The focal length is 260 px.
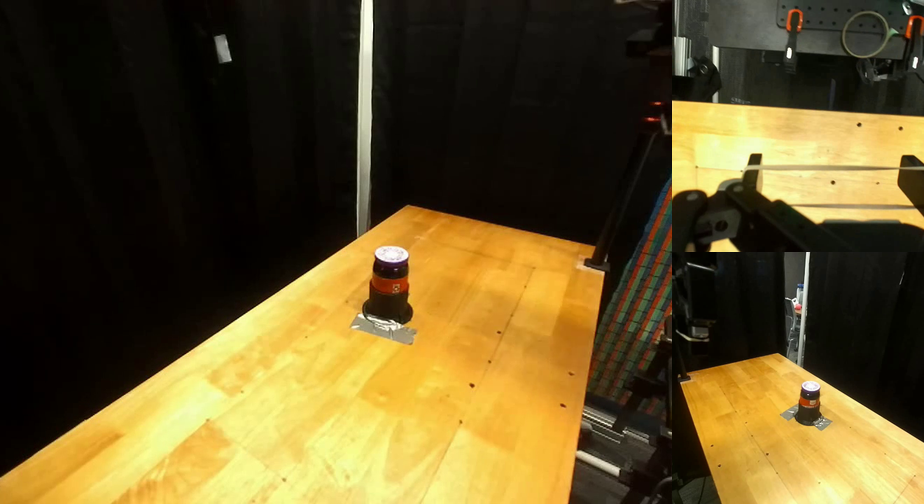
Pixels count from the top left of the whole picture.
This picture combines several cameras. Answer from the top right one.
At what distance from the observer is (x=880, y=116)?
0.54 metres

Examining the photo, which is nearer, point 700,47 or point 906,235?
point 906,235

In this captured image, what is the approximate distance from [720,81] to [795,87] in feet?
1.45

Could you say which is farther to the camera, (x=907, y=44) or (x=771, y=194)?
(x=771, y=194)

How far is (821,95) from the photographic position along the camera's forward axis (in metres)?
1.46

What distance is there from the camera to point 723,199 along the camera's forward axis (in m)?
0.11

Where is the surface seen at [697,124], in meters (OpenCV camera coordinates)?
(-0.225, -0.004, 0.561)

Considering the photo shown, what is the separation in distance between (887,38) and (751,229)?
504mm

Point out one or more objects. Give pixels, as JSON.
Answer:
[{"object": "pale rubber band", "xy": [824, 168]}]

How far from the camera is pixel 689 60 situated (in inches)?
57.03

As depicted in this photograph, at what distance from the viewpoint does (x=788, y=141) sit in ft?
1.82

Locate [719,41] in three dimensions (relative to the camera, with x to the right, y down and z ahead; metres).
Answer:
(-0.169, -0.180, 0.540)

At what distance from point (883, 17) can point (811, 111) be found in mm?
230

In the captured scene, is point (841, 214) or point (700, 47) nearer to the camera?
point (841, 214)

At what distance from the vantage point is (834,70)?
1.43 metres

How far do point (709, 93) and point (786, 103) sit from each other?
452mm

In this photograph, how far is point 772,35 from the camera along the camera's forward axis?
533 mm

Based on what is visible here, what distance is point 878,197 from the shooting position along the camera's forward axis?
57.1 cm
